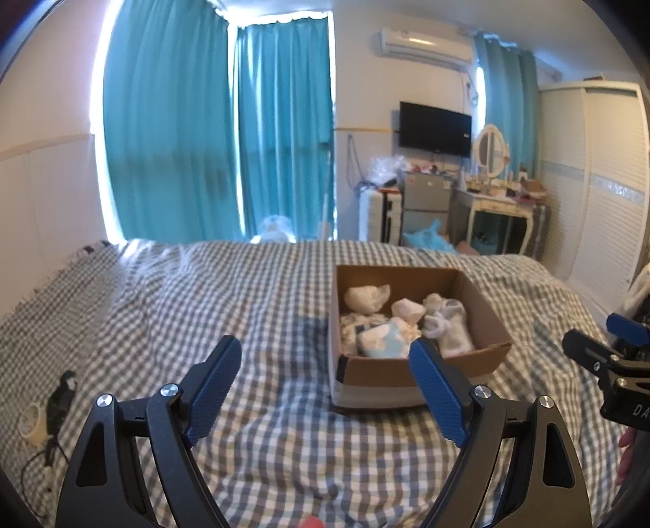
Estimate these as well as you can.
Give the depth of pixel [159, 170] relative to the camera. About 1068 mm
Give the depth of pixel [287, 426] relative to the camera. About 240 mm
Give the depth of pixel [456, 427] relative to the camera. About 63 mm
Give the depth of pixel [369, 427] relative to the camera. About 239 mm
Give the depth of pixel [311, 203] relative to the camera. About 2258 mm
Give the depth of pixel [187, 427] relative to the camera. About 61 mm
